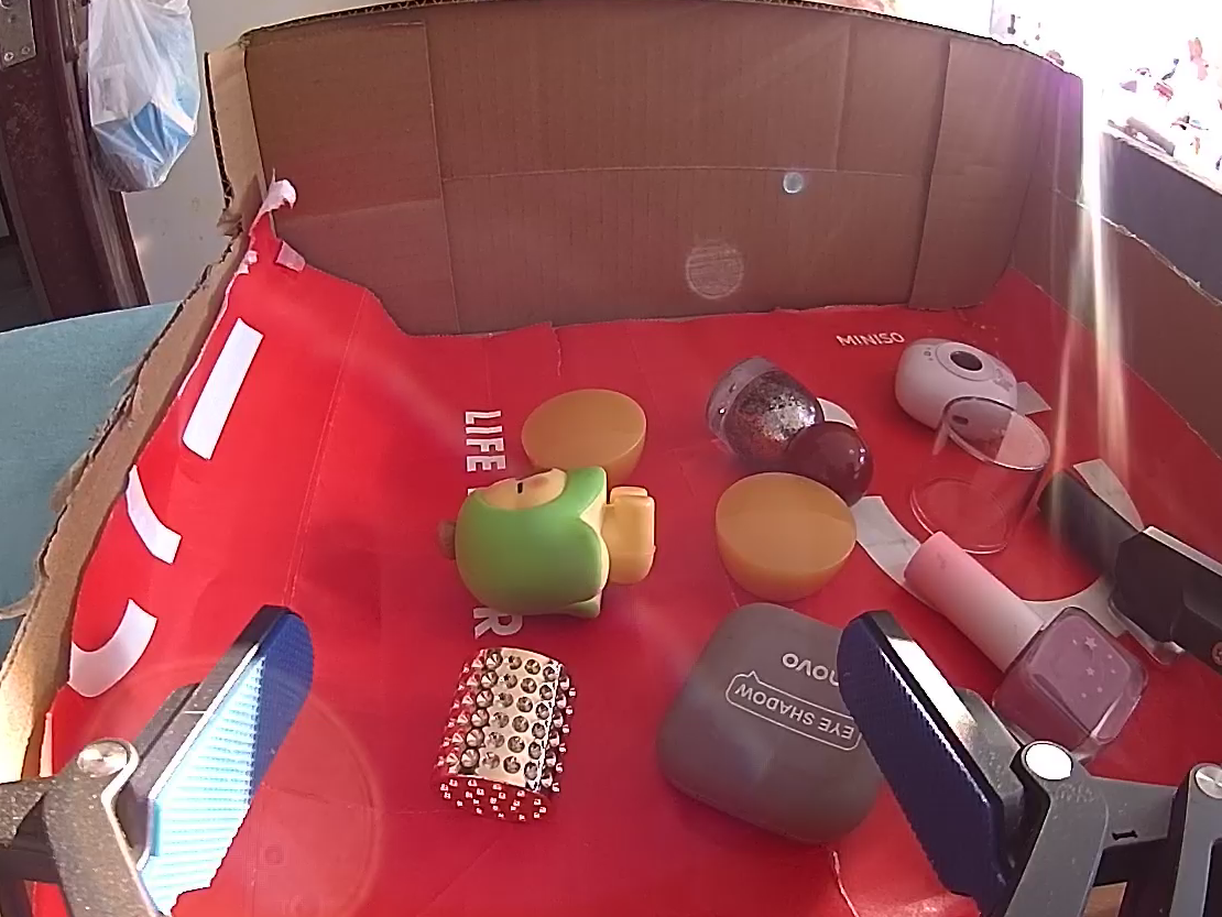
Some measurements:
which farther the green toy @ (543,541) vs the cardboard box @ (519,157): cardboard box
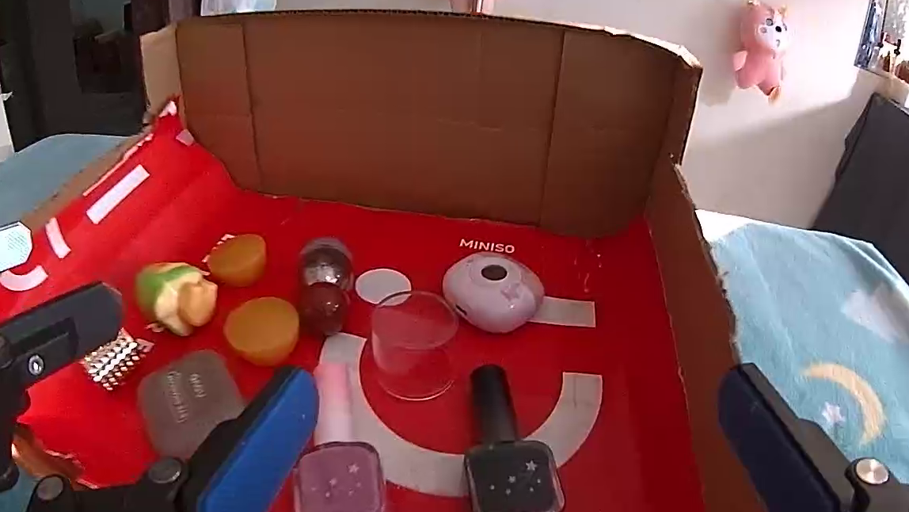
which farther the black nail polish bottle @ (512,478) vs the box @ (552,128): box
